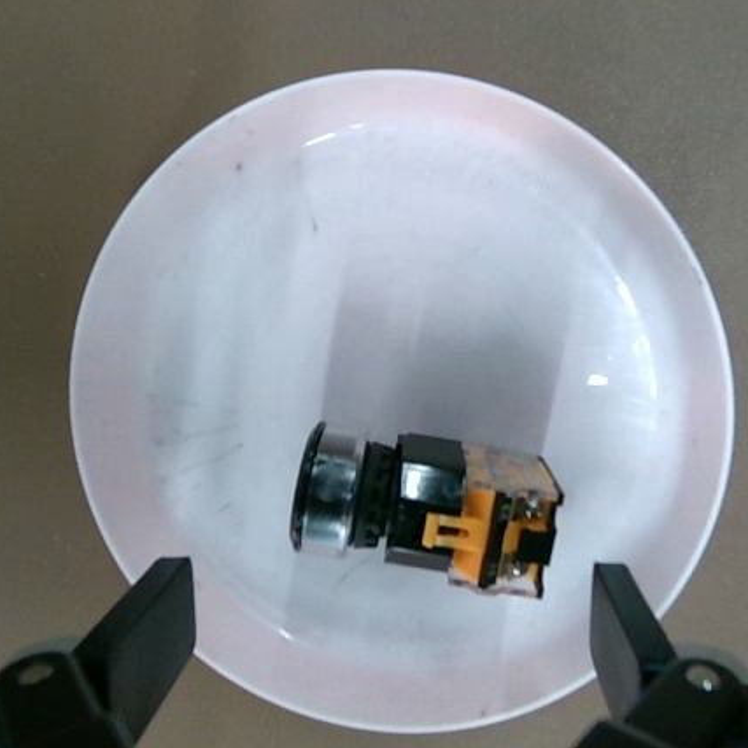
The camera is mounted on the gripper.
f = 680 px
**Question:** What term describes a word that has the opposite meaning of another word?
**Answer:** An antonym

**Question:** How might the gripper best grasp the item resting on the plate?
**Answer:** Gently, across the sides of its body

**Question:** From the wrist cam's point of view, where is the orange switch at <431, 514> relative to the gripper's aim, horizontally and vertically?
**Answer:** right by 0.8 cm, up by 1.3 cm

**Question:** From the fingertips, how far forward (along the gripper axis) is the orange switch at <431, 514>?
**Answer:** about 0.7 cm

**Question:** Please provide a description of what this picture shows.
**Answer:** A black, silver and orange electrical component, resembling a push-button switch, lies on a pale round plate between two black gripper fingers on a brownish surface.

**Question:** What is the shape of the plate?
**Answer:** Round

